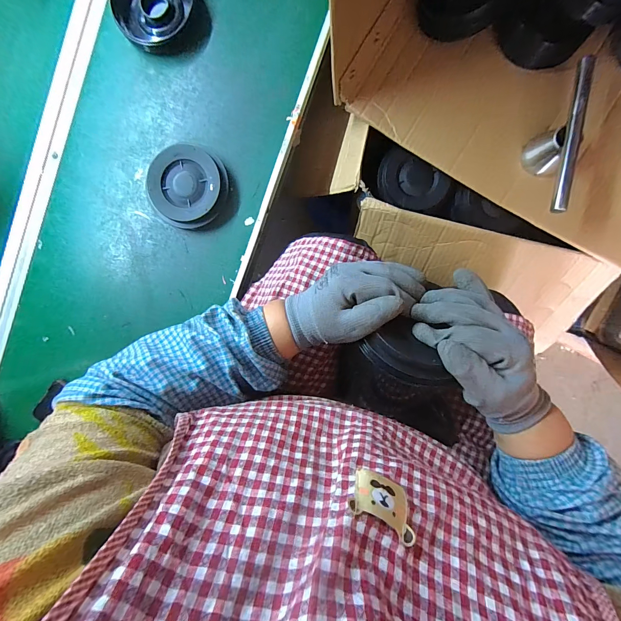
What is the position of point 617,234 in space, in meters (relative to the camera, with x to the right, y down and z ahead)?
(0.452, -0.112, 0.460)

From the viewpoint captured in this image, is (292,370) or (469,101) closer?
(292,370)

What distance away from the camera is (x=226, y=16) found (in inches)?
18.45

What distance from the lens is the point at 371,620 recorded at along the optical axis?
148 mm

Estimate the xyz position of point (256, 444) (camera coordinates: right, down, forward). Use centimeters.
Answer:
(-4.0, 10.0, 23.4)

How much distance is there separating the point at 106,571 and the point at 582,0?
74.2cm

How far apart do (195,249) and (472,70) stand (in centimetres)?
50.9

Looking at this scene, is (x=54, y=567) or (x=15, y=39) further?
(x=15, y=39)

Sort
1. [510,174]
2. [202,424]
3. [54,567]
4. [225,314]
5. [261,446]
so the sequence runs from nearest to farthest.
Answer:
[54,567] → [261,446] → [202,424] → [225,314] → [510,174]

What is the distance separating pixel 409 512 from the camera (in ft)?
0.67

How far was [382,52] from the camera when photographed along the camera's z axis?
18.65 inches

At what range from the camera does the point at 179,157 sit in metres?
0.46

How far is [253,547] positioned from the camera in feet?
0.58

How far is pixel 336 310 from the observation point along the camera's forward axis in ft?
0.96

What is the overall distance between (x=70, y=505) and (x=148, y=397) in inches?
3.96

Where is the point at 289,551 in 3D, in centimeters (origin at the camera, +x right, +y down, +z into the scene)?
(-1.2, 14.0, 18.2)

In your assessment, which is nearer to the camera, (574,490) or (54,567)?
(54,567)

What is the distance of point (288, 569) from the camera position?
174 mm

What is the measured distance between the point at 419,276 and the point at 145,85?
50.5 centimetres

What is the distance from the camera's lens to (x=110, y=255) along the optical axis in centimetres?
49.2

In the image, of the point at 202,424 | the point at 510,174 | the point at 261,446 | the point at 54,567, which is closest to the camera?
the point at 54,567

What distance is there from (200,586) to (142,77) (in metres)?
0.63

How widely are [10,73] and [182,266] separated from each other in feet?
1.33
